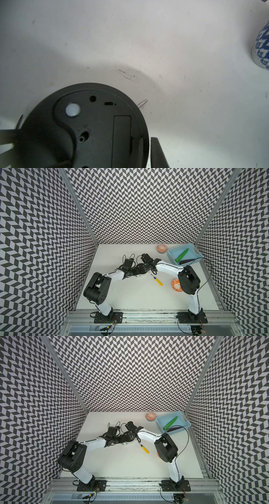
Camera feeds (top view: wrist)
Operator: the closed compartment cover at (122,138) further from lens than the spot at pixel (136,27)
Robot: no
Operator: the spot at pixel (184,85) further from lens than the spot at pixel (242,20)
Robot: no
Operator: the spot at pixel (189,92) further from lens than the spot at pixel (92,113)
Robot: yes
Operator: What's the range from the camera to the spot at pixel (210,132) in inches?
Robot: 6.2 inches
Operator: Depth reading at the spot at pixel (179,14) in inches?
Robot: 6.8 inches
